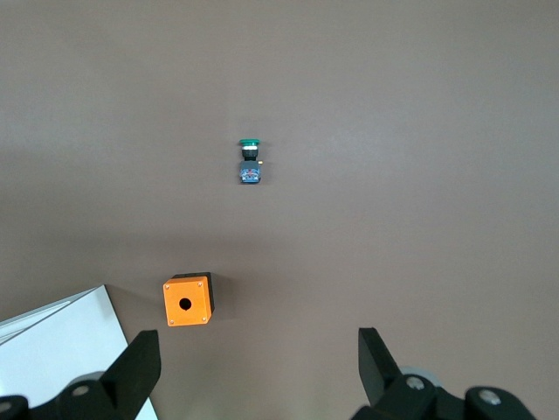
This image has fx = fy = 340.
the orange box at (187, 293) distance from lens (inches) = 23.5
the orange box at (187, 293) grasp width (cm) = 8.6
